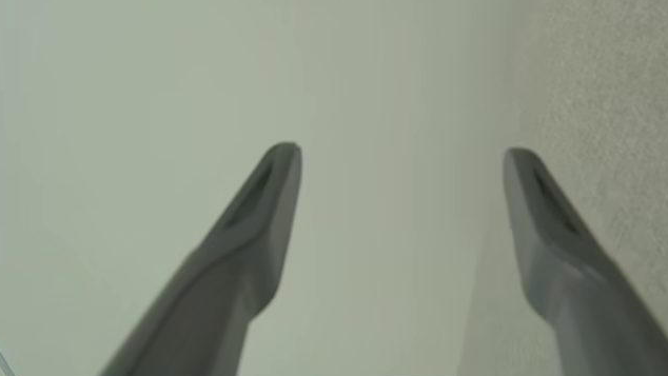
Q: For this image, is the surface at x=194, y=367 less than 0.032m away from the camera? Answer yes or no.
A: No.
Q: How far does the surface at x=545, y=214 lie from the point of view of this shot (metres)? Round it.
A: 0.08m.
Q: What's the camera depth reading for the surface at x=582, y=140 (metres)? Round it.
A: 0.25m.
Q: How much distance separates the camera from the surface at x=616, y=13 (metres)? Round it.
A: 0.21m.
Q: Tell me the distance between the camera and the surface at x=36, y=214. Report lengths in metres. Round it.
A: 0.94m.
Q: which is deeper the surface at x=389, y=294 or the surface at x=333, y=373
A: The surface at x=333, y=373.
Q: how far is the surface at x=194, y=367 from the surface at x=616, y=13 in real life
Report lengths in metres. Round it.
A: 0.23m.
